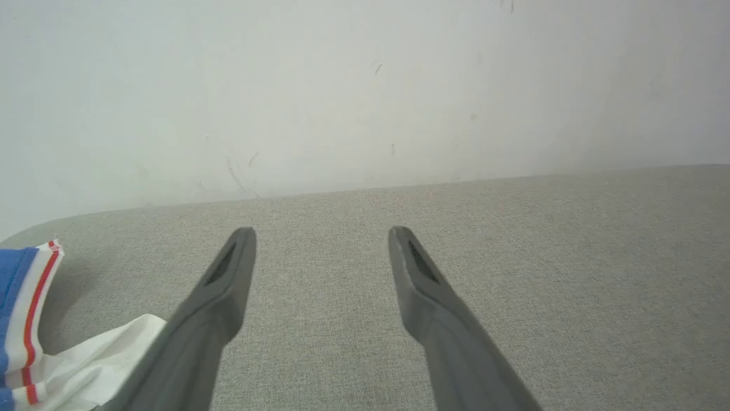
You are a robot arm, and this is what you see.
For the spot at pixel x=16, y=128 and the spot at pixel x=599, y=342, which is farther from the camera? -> spot at pixel x=16, y=128
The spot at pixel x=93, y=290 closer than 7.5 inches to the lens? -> no
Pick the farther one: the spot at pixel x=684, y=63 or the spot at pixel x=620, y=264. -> spot at pixel x=684, y=63
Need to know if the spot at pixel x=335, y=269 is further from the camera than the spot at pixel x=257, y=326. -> yes
